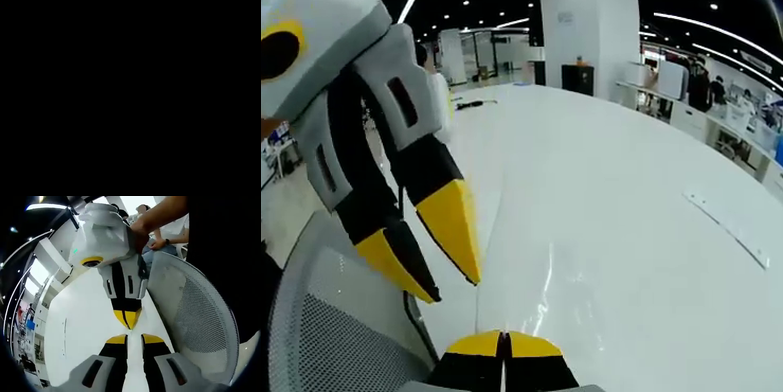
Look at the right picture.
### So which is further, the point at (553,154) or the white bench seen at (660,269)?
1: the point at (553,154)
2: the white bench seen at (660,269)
1

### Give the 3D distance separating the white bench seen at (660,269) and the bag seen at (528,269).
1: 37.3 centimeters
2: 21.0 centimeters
2

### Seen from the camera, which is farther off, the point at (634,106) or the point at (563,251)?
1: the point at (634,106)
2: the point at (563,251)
1

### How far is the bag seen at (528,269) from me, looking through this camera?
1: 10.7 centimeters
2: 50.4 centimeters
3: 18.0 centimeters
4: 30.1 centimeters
4

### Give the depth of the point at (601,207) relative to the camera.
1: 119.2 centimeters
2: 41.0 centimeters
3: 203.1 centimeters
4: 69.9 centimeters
2

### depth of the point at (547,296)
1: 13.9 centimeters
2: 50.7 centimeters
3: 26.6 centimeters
3

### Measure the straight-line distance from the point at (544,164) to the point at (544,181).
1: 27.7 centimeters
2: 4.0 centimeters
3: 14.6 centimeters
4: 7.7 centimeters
4

